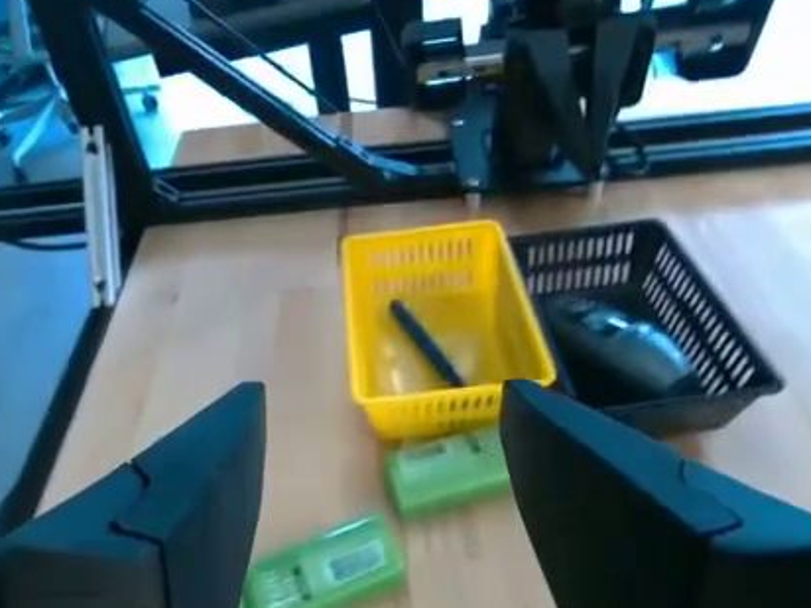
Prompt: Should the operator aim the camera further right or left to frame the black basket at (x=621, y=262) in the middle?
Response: right

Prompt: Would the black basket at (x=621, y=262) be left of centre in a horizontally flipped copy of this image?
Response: yes

